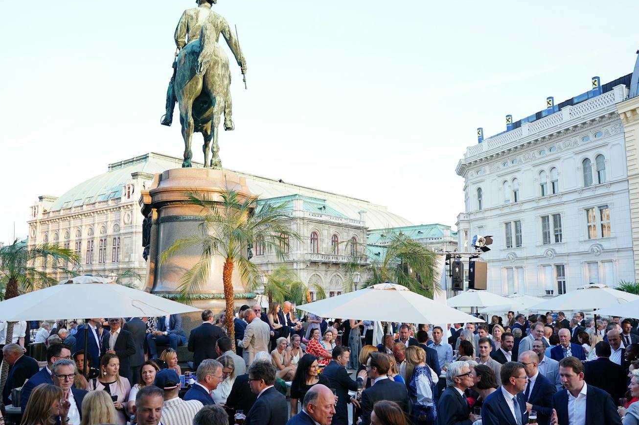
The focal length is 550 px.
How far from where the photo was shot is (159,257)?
518 inches

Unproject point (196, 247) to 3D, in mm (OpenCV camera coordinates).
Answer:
(-2873, 814, 12949)

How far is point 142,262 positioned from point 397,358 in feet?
240

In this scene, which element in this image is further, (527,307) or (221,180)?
(527,307)

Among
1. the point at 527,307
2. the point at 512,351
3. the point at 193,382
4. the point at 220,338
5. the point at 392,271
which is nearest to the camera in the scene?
the point at 193,382

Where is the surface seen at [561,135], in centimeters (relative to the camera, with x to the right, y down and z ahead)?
(1729, -549, 3851)

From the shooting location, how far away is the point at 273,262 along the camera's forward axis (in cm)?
6563

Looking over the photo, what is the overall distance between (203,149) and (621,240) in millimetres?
29731

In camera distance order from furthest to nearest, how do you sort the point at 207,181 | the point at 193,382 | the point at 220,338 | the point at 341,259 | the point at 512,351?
the point at 341,259 > the point at 207,181 > the point at 512,351 > the point at 220,338 > the point at 193,382

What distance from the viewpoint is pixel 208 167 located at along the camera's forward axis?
13.8 m

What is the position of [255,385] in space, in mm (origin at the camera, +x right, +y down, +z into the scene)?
(-608, 1638, 5165)

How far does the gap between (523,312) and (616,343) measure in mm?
28629

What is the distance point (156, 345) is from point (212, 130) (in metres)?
5.44

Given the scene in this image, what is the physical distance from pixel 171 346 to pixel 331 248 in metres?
57.6

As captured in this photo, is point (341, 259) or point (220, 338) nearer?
point (220, 338)

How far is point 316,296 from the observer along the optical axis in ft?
166

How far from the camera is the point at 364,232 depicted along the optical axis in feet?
251

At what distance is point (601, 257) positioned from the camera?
34881mm

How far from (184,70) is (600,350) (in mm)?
10819

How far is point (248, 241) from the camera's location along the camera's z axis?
13.1 meters

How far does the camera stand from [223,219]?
42.2ft

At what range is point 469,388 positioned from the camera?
5.95 m

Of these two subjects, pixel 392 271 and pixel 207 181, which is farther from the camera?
pixel 392 271
